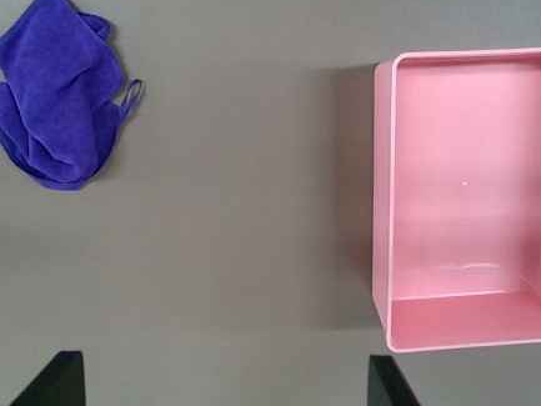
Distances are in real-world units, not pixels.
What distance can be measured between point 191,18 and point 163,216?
23.6 cm

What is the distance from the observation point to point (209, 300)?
0.63 meters

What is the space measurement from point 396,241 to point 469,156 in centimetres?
13.7

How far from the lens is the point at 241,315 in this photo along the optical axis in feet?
2.10

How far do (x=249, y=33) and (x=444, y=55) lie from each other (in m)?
0.21

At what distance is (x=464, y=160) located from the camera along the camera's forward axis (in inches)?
23.35

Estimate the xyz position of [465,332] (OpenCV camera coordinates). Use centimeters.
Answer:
(22.8, 15.2, 57.3)

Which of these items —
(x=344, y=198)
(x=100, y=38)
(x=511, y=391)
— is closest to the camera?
(x=100, y=38)

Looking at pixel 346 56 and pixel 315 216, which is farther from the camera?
pixel 315 216

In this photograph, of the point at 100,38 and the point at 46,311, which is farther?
the point at 46,311

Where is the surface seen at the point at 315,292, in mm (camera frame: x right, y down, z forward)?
(58, 117, 636)

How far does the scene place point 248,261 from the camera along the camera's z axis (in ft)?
2.03

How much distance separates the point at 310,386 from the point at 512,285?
30.5 cm

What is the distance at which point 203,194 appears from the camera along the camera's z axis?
0.59m

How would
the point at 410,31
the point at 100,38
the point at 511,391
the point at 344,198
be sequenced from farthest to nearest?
the point at 511,391 > the point at 344,198 > the point at 410,31 > the point at 100,38

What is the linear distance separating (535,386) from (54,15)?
0.79 meters

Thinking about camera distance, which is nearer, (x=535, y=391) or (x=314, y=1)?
(x=314, y=1)

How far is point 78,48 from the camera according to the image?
20.12 inches

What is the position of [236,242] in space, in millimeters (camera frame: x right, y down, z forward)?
(-43, 50, 609)

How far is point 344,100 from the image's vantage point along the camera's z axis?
0.56 metres

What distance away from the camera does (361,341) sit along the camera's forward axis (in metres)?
0.66

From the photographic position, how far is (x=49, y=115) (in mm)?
514

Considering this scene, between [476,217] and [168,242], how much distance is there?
1.282 ft
